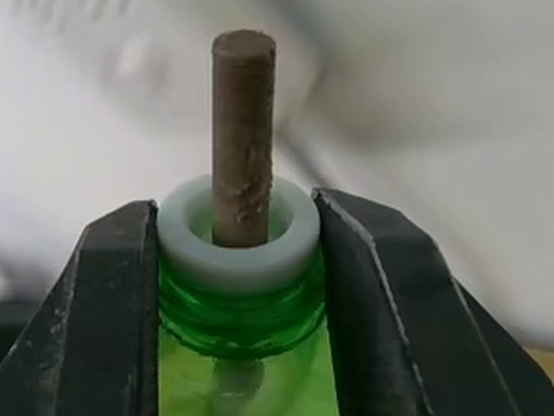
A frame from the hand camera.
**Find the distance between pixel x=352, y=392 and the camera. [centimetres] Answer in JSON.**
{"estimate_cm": 8.3}

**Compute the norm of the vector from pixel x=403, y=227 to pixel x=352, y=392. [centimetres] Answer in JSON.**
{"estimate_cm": 1.9}

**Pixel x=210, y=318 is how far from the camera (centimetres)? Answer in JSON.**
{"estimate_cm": 9.1}

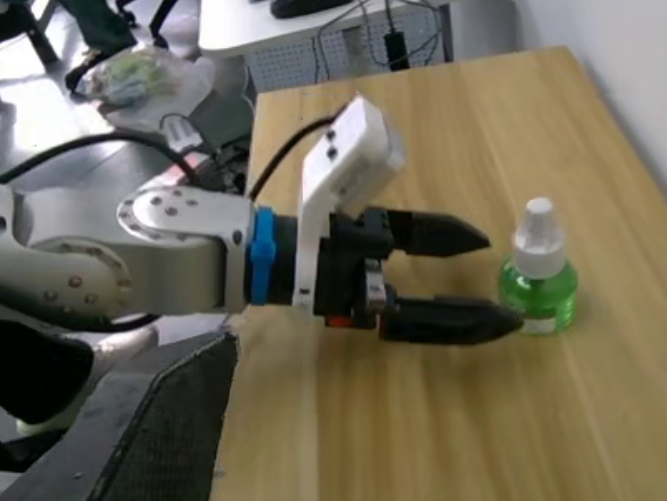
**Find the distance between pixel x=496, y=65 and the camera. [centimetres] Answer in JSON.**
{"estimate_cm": 60.2}

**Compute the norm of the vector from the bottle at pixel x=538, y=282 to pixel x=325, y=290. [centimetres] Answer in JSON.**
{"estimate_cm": 12.1}

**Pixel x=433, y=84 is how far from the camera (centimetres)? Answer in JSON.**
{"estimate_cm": 60.2}

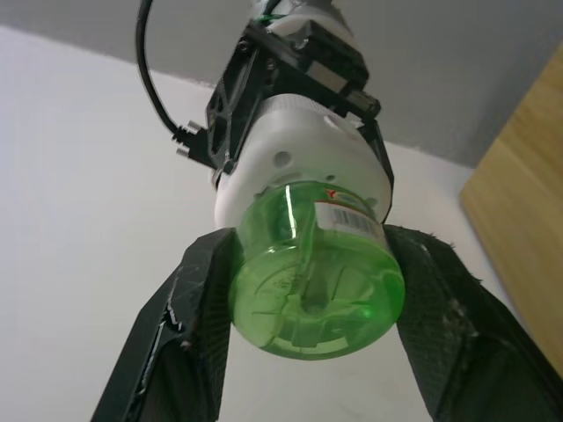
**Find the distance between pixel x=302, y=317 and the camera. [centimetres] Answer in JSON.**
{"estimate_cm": 7.9}

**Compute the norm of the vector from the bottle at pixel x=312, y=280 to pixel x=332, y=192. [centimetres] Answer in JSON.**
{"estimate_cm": 2.6}

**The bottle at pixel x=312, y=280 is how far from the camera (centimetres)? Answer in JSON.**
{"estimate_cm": 7.7}

